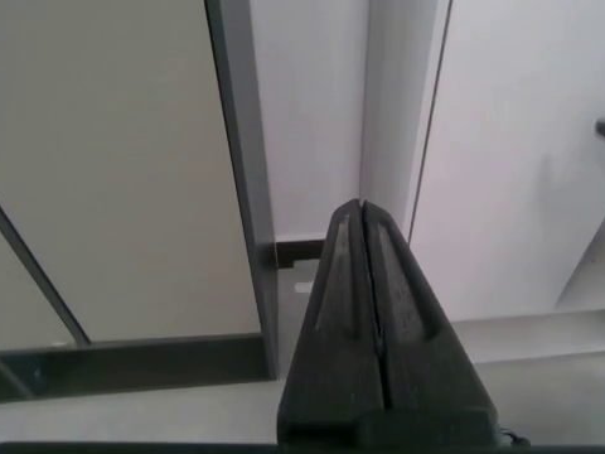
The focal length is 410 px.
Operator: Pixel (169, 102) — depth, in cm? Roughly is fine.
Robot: 36
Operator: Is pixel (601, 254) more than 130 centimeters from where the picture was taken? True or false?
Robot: false
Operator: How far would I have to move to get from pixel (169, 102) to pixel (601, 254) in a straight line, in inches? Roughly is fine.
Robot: 28
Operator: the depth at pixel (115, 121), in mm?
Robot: 370
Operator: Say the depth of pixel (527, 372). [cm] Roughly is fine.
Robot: 66
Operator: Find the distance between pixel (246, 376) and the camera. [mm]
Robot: 634
